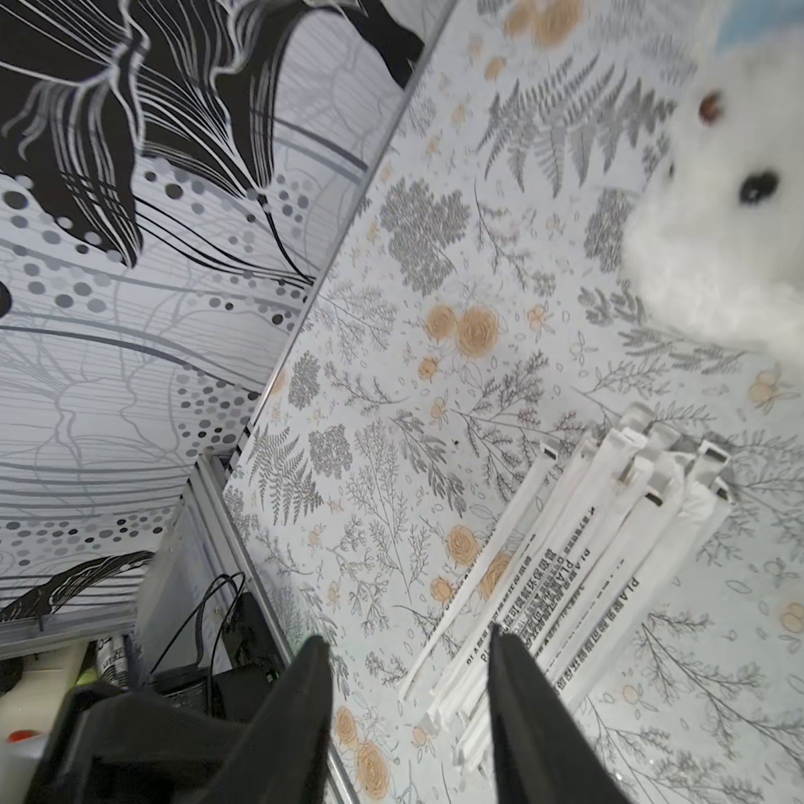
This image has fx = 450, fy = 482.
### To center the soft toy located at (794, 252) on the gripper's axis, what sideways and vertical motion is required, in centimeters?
Shift 14.8 cm right and 5.8 cm up.

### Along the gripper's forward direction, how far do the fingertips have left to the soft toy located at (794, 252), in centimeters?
12.0 cm in the pointing direction.

